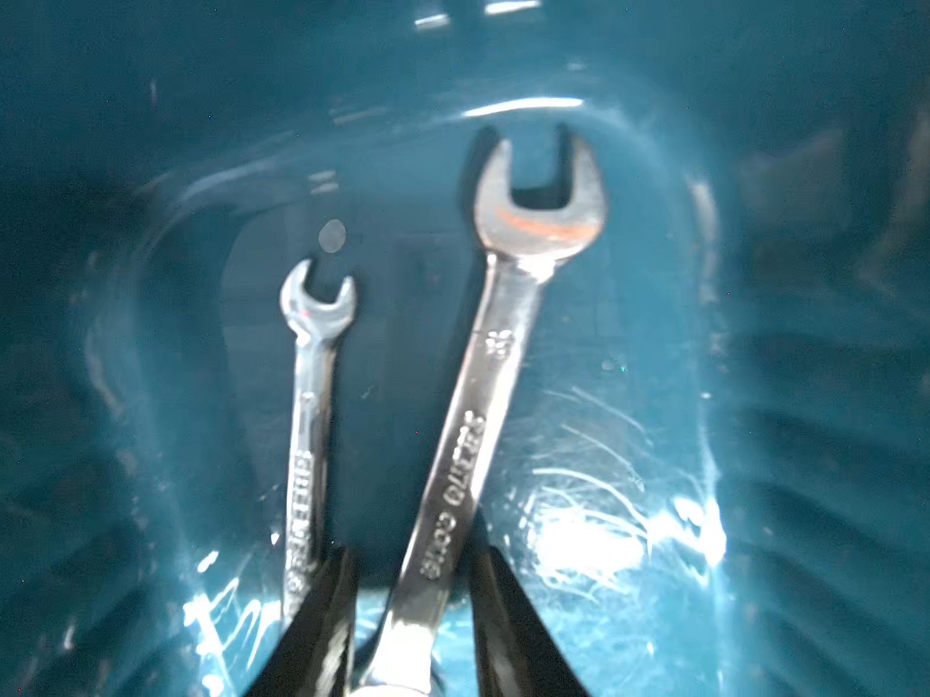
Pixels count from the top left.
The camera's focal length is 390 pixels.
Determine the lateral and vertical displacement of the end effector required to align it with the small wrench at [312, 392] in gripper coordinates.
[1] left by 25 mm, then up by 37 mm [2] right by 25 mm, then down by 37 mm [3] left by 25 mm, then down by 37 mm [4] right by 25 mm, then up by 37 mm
1
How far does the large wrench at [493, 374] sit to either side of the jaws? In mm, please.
Right by 16 mm.
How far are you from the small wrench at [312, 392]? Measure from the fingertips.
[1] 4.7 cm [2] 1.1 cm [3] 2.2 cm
1
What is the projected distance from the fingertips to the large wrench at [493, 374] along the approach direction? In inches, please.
0.5 in.
